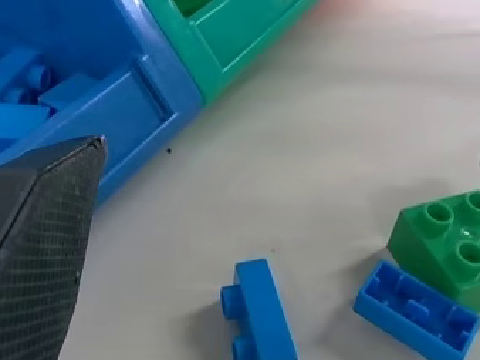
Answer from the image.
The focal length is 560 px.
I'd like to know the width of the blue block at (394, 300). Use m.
~0.017 metres

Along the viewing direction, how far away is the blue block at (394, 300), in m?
~0.166 metres

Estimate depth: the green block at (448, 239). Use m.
~0.176 metres

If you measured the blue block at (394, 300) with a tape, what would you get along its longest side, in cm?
~3.3 centimetres

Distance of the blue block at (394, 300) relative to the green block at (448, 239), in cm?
~2.7 centimetres

